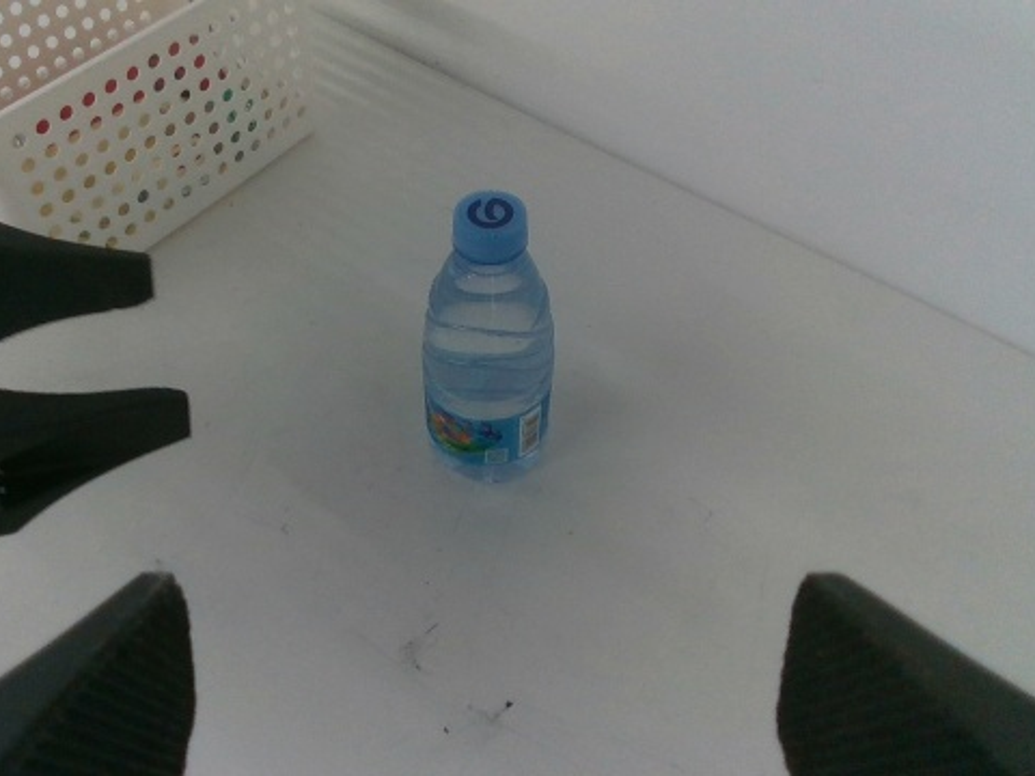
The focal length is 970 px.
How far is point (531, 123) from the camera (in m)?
0.730
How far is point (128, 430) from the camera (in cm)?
33.3
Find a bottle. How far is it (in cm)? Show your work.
Position in the image: (490, 330)
Opposite edges: (425, 336), (553, 336)
Apparent span = 553 - 425 = 128 px
Real span ~ 5.9 cm
Distance = focal length * real span / apparent span = 970 * 5.9 / 128 = 44.7 cm
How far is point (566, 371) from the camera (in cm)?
57.7
